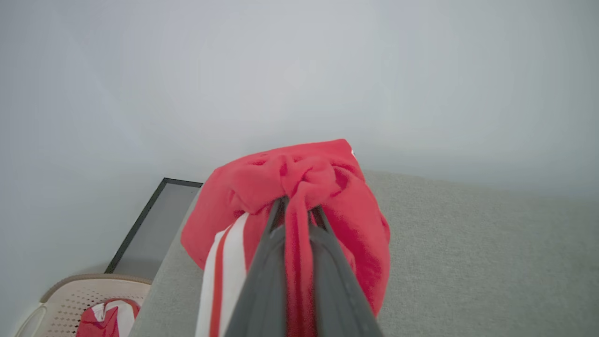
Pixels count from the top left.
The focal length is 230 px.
Taking depth into account, the spot at pixel (455, 279) and the spot at pixel (165, 51) are 0.614 metres apart.
Measured from the camera, the farther of the spot at pixel (262, 23) and the spot at pixel (289, 127) is the spot at pixel (289, 127).
Of the spot at pixel (109, 91) and the spot at pixel (455, 279), the one in front from the camera's view is the spot at pixel (455, 279).
Measured point to point, the spot at pixel (109, 91) and the spot at pixel (280, 18) are 0.429 metres apart.
